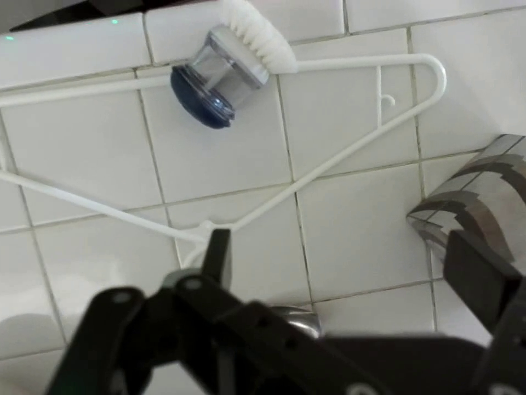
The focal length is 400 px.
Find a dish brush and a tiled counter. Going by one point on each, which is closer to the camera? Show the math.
Dish brush: at (224, 77), depth ≈ 28.3 cm
Tiled counter: at (362, 220), depth ≈ 35.7 cm
Depths: 28.3 < 35.7
Closer: dish brush
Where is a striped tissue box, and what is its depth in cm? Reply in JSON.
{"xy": [509, 192], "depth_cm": 27.8}
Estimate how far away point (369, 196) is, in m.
0.353
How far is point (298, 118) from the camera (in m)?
0.335
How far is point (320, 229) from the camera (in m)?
0.356
